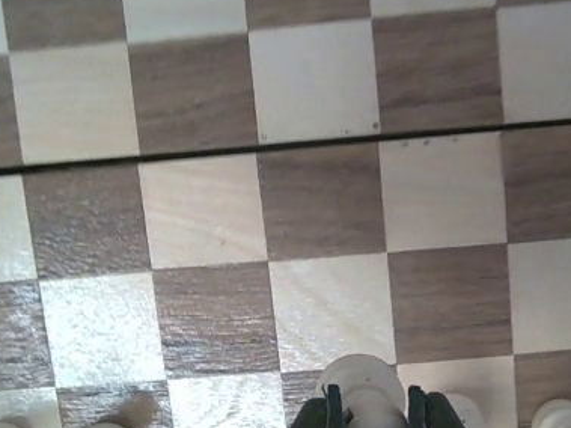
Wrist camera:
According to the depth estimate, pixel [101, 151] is 15.7cm from the camera.
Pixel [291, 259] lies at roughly 15.2cm from the camera.
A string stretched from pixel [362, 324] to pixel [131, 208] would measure 6.6cm.
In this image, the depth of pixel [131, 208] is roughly 15.7cm.
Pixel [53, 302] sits 16.3cm from the camera.
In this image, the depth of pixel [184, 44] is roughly 15.1cm.
